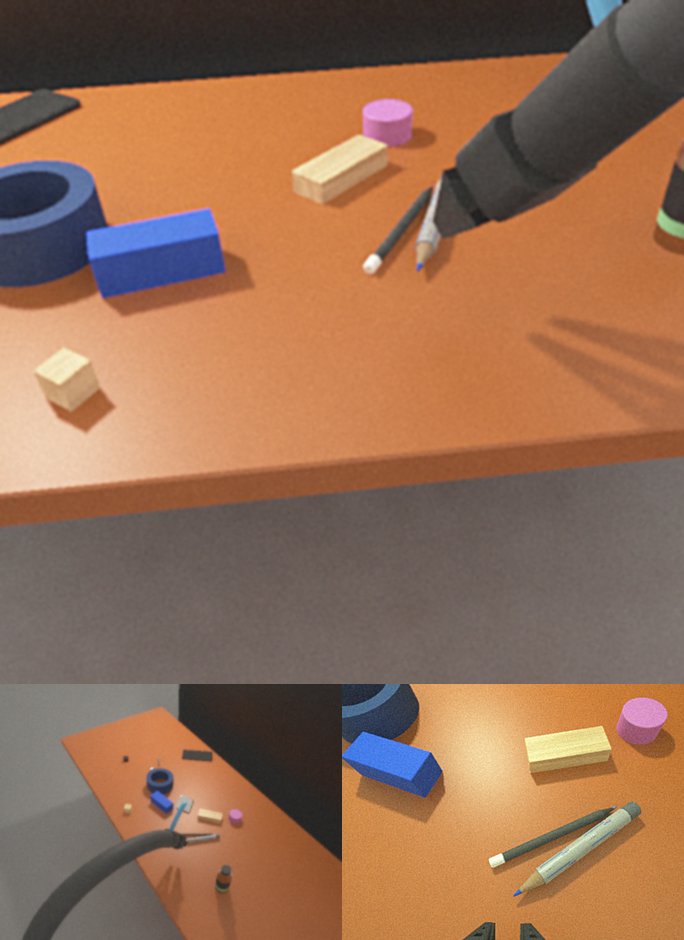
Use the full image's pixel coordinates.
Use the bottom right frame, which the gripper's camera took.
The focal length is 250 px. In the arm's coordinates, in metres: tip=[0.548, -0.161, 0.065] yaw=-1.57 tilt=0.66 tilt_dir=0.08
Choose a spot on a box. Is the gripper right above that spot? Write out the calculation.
Box: at (394, 764)
Where the gripper would land if lowered vertically: (516, 932)
Error right in the image ≈ -0.130 m
Error up in the image ≈ 0.153 m
Image right, in the arm's axes = (cos(yaw), sin(yaw)) = (cos(-1.57), sin(-1.57)) = (0.001, -1.000)
Image up, in the arm's axes = (-sin(yaw), cos(yaw)) = (1.000, 0.001)
Move = error right × image right + error up × image up = -0.130 × (0.001, -1.000) + 0.153 × (1.000, 0.001) = (0.153, 0.130) m
New position = tip + move = (0.548, -0.161) + (0.153, 0.130) = (0.701, -0.031) m
Length of the move = √(0.153² + 0.130²) = 0.201 m
Lined up (within 0.02 m)? 0.201 ≥ 0.02, so no
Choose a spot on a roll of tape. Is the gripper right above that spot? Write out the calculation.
Roll of tape: at (379, 710)
Where the gripper would land if lowered vertically: (516, 932)
Error right in the image ≈ -0.164 m
Error up in the image ≈ 0.227 m
Image right, in the arm's axes = (cos(yaw), sin(yaw)) = (cos(-1.57), sin(-1.57)) = (0.001, -1.000)
Image up, in the arm's axes = (-sin(yaw), cos(yaw)) = (1.000, 0.001)
Move = error right × image right + error up × image up = -0.164 × (0.001, -1.000) + 0.227 × (1.000, 0.001) = (0.227, 0.164) m
New position = tip + move = (0.548, -0.161) + (0.227, 0.164) = (0.775, 0.003) m
Length of the move = √(0.227² + 0.164²) = 0.280 m
Lined up (within 0.02 m)? 0.280 ≥ 0.02, so no
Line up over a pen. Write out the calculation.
Pen: at (548, 837)
Where the gripper would land if lowered vertically: (516, 932)
Error right in the image ≈ 0.029 m
Error up in the image ≈ 0.082 m
Image right, in the arm's axes = (cos(yaw), sin(yaw)) = (cos(-1.57), sin(-1.57)) = (0.001, -1.000)
Image up, in the arm's axes = (-sin(yaw), cos(yaw)) = (1.000, 0.001)
Move = error right × image right + error up × image up = 0.029 × (0.001, -1.000) + 0.082 × (1.000, 0.001) = (0.082, -0.029) m
New position = tip + move = (0.548, -0.161) + (0.082, -0.029) = (0.630, -0.190) m
Length of the move = √(0.082² + (-0.029)²) = 0.087 m
Lined up before the move (within 0.02 m)? 0.087 ≥ 0.02, so no
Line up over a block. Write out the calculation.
Block: at (567, 749)
Where the gripper would land if lowered vertically: (516, 932)
Error right in the image ≈ 0.052 m
Error up in the image ≈ 0.178 m
Image right, in the arm's axes = (cos(yaw), sin(yaw)) = (cos(-1.57), sin(-1.57)) = (0.001, -1.000)
Image up, in the arm's axes = (-sin(yaw), cos(yaw)) = (1.000, 0.001)
Move = error right × image right + error up × image up = 0.052 × (0.001, -1.000) + 0.178 × (1.000, 0.001) = (0.178, -0.052) m
New position = tip + move = (0.548, -0.161) + (0.178, -0.052) = (0.726, -0.213) m
Length of the move = √(0.178² + (-0.052)²) = 0.185 m
Lined up before the move (within 0.02 m)? 0.185 ≥ 0.02, so no
